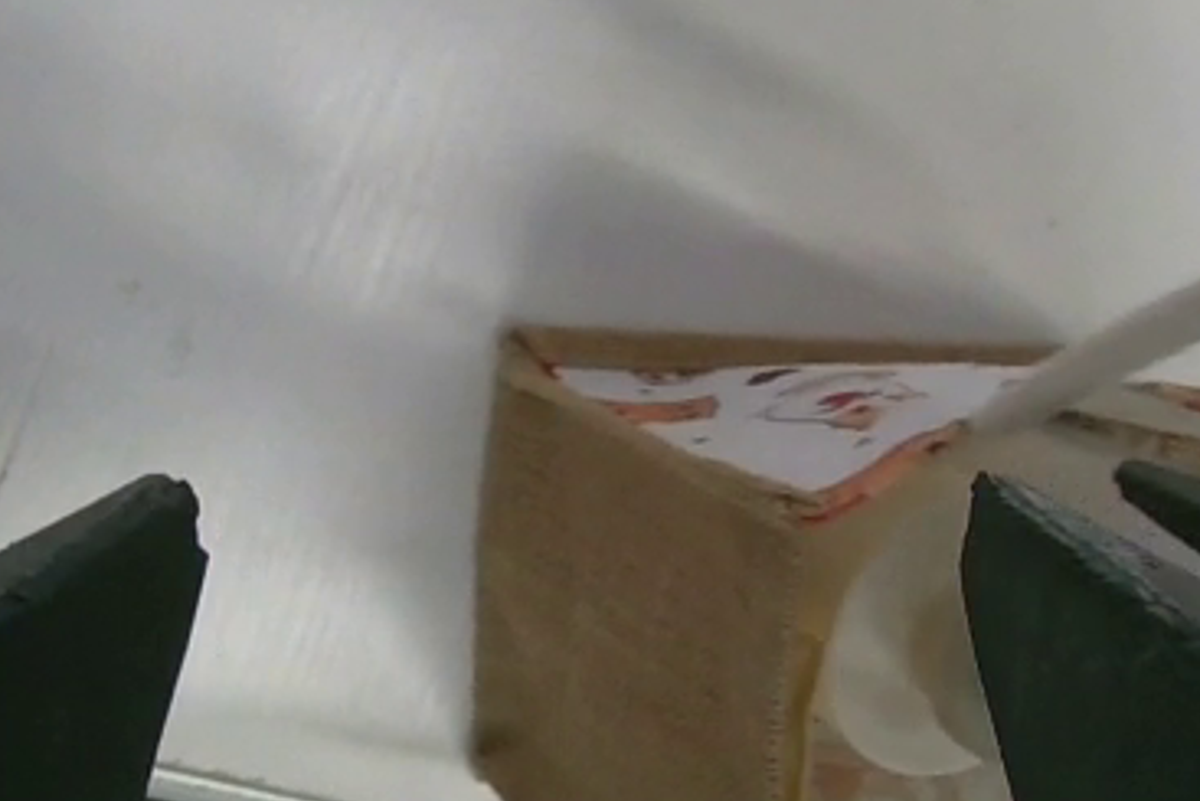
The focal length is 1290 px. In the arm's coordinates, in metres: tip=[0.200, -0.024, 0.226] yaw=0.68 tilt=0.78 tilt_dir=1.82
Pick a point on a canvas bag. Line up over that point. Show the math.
Canvas bag: pixel (671, 586)
Going straight down, the gripper lands at: (289, 269)
Gap right in the picture ≈ 0.062 m
Gap up in the picture ≈ -0.058 m
Picture right, in the arm's axes = (cos(yaw), sin(yaw)) = (cos(0.68), sin(0.68)) = (0.778, 0.629)
Picture up, in the arm's axes = (-sin(yaw), cos(yaw)) = (-0.629, 0.778)
Move = gap right * picture right + gap up * picture up = 0.062 * (0.778, 0.629) + (-0.058) * (-0.629, 0.778) = (0.085, -0.006) m
New position = tip + move = (0.200, -0.024) + (0.085, -0.006) = (0.285, -0.030) m
Length of the move = sqrt(0.085^2 + (-0.006)^2) = 0.085 m
Lined up before moving (within 0.02 m)? 0.085 >= 0.02, so no
